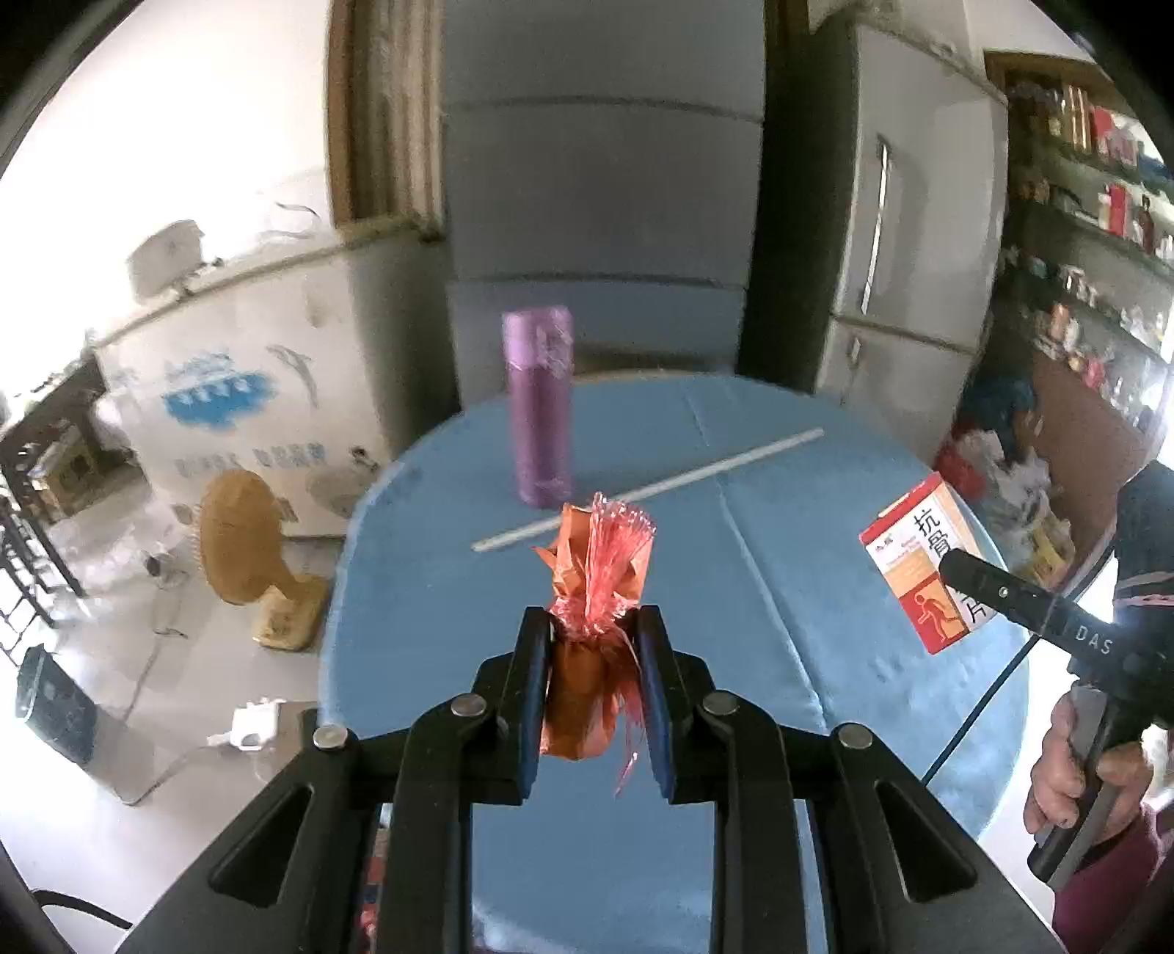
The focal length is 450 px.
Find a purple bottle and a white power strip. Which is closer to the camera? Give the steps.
Purple bottle: pixel (540, 408), depth ~ 43.4 cm
White power strip: pixel (254, 723), depth ~ 61.2 cm
Comparison: 43.4 < 61.2
Answer: purple bottle
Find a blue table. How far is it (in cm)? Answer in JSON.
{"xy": [808, 588], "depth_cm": 42.1}
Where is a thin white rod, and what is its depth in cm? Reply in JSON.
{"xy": [650, 489], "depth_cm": 53.6}
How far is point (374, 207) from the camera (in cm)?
118.0
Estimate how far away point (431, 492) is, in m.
0.530
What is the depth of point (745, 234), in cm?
68.8
